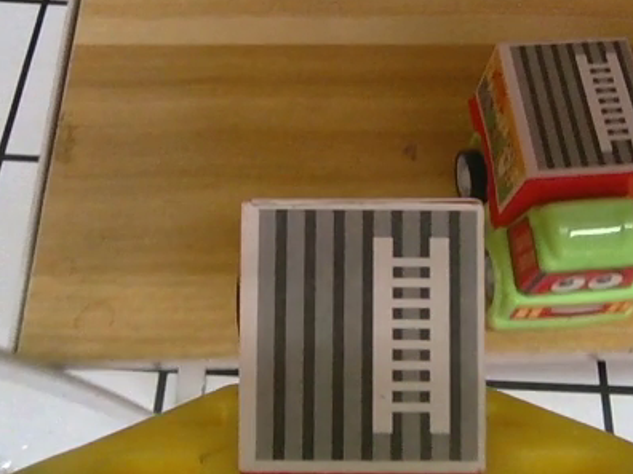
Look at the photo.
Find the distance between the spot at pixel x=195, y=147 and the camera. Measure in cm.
14.8 centimetres.

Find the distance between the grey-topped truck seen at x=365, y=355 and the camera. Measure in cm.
6.7 centimetres.

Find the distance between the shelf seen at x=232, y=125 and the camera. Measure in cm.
15.1 centimetres.

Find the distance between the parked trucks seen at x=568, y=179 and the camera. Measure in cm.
10.8 centimetres.

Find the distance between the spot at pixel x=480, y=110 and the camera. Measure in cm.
12.9 centimetres.

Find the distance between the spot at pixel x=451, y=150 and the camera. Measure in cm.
14.9 centimetres.

